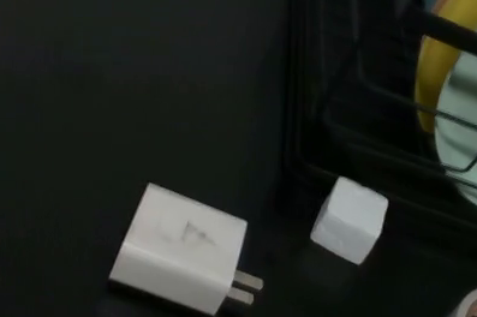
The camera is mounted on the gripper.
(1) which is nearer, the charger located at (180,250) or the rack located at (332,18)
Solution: the charger
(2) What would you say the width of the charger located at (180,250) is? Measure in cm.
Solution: about 7.1cm
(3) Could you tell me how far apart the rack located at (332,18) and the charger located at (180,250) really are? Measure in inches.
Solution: about 13.1in
